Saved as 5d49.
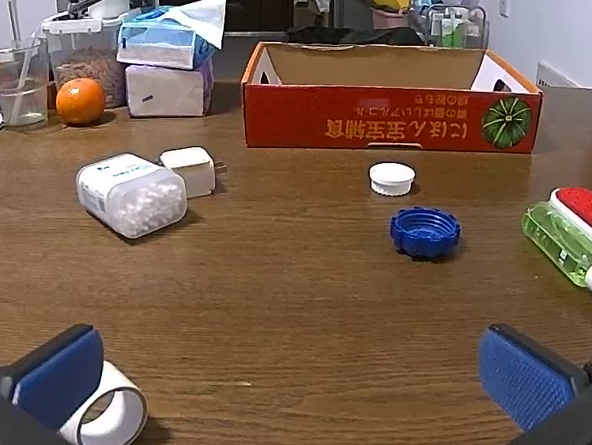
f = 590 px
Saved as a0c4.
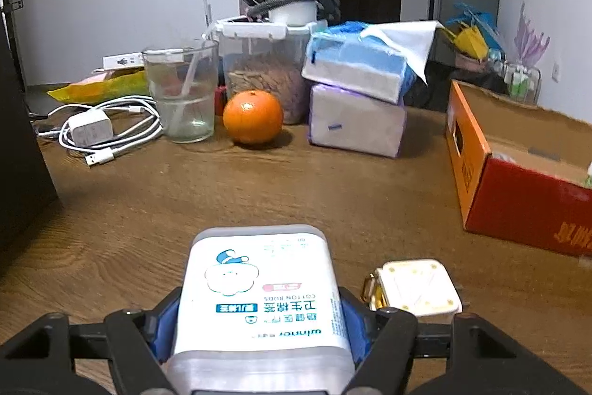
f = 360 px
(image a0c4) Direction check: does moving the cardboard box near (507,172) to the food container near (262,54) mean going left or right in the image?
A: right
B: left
B
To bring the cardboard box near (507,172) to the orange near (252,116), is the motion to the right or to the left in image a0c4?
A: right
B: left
B
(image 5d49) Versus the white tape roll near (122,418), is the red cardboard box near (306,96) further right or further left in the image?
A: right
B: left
A
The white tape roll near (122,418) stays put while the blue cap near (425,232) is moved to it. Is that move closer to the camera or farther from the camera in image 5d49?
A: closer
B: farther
A
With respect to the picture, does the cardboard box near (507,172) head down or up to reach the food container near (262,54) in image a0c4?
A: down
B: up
B
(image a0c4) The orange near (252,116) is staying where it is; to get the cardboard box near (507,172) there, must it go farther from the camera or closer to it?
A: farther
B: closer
A
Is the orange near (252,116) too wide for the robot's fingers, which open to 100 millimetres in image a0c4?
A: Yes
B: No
B
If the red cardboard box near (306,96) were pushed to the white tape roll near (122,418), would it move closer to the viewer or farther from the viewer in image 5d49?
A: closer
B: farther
A
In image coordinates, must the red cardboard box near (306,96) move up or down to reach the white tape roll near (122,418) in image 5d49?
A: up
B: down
B
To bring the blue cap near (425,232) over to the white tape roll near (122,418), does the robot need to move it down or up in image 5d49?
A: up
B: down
B
